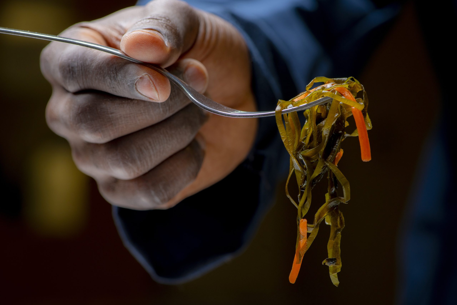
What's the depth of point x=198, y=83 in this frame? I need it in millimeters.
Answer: 307mm
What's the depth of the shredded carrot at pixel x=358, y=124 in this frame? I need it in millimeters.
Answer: 235mm
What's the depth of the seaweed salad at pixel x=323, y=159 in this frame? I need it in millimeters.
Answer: 257mm
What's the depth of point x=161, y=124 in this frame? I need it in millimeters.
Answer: 318mm
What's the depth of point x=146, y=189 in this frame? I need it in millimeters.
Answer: 325mm
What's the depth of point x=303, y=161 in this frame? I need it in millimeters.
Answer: 259mm
